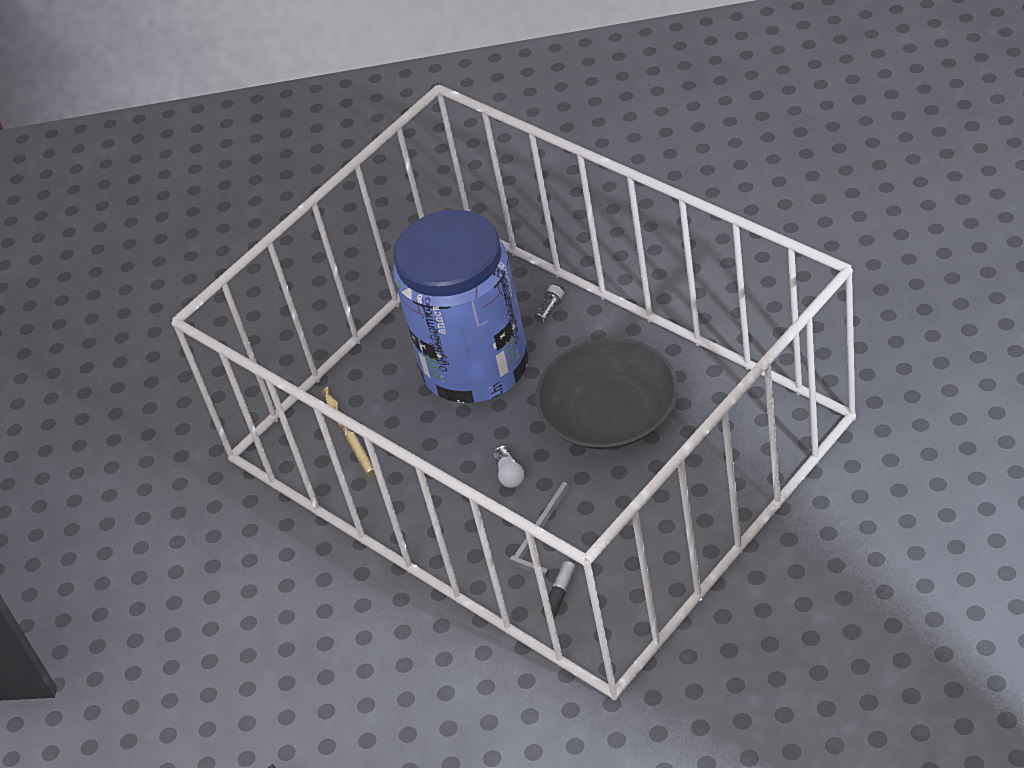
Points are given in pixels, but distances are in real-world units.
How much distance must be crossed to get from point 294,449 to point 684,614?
302 millimetres

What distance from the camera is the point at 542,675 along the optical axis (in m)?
1.302

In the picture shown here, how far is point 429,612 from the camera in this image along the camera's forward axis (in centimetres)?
135.1

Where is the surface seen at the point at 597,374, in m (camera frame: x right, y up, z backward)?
(0.066, 0.007, -1.465)

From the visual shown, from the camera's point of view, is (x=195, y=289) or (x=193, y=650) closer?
(x=193, y=650)

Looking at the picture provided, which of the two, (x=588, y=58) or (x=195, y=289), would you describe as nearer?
(x=195, y=289)

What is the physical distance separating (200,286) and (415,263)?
28.9cm

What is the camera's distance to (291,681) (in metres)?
1.330

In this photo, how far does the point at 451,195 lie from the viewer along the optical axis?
163.3 cm

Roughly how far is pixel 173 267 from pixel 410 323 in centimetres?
29.7

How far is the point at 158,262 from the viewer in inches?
64.30

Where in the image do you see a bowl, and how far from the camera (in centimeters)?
[606,393], 145.5 centimeters

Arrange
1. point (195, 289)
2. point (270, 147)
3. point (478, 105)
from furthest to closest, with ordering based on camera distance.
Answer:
point (270, 147) → point (195, 289) → point (478, 105)

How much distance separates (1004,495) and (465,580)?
387 mm

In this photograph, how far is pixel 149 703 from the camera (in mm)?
1336

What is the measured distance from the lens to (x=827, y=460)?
1.386 meters

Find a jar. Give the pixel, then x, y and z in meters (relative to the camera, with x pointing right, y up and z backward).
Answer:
(460, 306), at (-0.038, 0.057, -1.386)

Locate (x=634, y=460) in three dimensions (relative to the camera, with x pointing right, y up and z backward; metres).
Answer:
(0.091, -0.057, -1.413)

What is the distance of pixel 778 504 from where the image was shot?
1.359 metres
